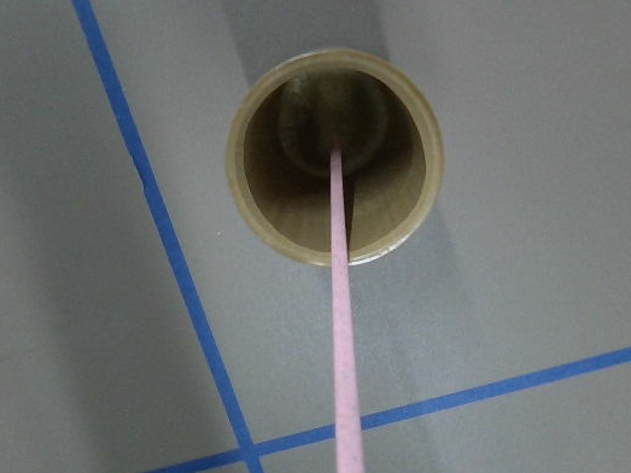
The point at column 361, row 94 or the point at column 495, row 387: which one is farther away from the camera?
A. the point at column 361, row 94
B. the point at column 495, row 387

B. the point at column 495, row 387

Who is nearer to the camera, the point at column 211, row 280 or the point at column 326, row 255?
A. the point at column 211, row 280
B. the point at column 326, row 255

B. the point at column 326, row 255

Please tell me the depth of the point at column 315, row 403 as seen from the camera.
A. 7.4 cm
B. 12.8 cm
C. 21.9 cm
D. 37.7 cm

D. 37.7 cm

distance from camera to the point at column 89, row 175?
A. 34.0 cm
B. 54.9 cm
C. 143.1 cm
D. 88.6 cm

A. 34.0 cm

How far is the point at column 118, row 73 from me, looking through this camera?
A. 32.4 cm
B. 59.0 cm

A. 32.4 cm

